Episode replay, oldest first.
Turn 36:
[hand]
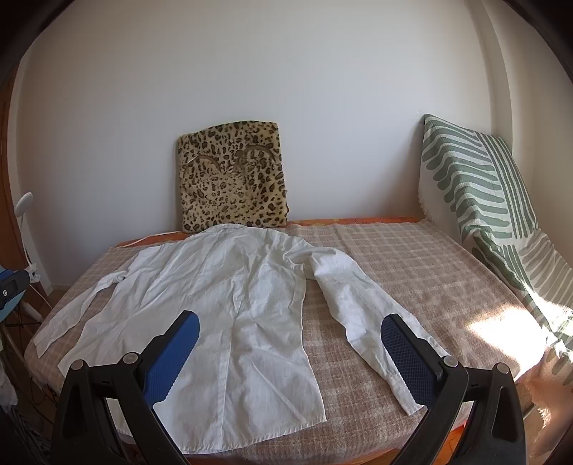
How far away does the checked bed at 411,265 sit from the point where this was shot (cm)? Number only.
39.4

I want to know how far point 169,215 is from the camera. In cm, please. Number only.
69.3

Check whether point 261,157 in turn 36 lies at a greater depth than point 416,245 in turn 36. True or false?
true

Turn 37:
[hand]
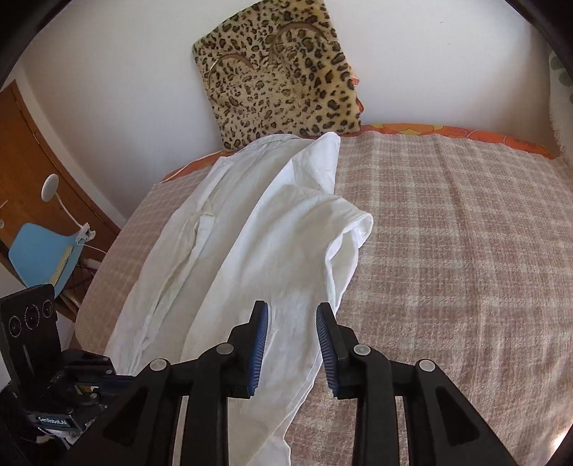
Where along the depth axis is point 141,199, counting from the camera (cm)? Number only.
111.7

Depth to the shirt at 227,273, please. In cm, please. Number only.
22.9

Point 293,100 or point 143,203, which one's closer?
point 293,100

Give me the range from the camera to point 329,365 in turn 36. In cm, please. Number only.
22.5

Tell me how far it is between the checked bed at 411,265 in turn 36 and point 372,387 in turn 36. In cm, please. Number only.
28.5

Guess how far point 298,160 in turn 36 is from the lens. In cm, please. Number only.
65.0

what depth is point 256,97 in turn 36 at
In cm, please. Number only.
55.3

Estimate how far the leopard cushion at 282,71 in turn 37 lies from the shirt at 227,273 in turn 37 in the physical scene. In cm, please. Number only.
42.3

